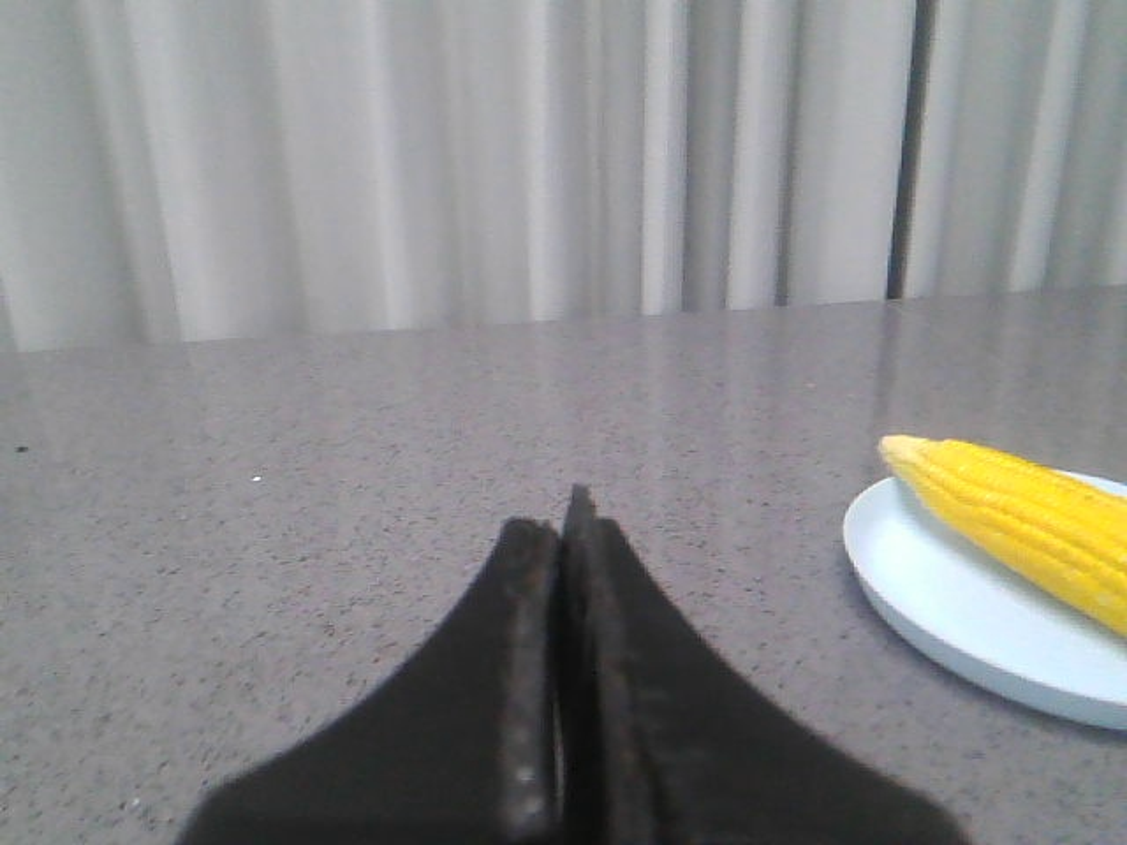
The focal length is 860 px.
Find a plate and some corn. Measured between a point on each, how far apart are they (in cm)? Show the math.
Plate: pixel (972, 615), depth: about 36.3 cm
Corn: pixel (1046, 523), depth: about 36.0 cm
Difference in the image plane: about 4.8 cm
Depth difference = 36.3 - 36.0 = 0.3 cm
Total distance = sqrt(difference in the image plane^2 + depth difference^2) = sqrt(4.8^2 + 0.3^2) = 4.8 cm
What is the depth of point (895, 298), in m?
0.85
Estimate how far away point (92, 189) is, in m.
0.71
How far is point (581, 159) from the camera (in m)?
0.76
